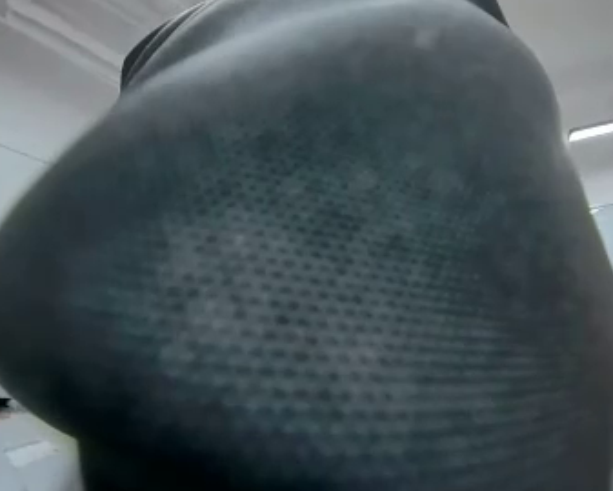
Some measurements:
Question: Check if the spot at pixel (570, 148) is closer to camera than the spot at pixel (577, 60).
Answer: no

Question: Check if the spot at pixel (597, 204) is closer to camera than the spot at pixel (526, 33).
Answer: no

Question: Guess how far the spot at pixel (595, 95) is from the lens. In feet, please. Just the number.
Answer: 6.2

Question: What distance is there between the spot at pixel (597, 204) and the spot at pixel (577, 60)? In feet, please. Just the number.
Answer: 6.1

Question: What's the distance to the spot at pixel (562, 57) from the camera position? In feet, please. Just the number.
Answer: 6.0

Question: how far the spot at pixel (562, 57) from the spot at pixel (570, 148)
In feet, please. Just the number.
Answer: 4.8

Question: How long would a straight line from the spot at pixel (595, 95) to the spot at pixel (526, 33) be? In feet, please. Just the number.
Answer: 4.2

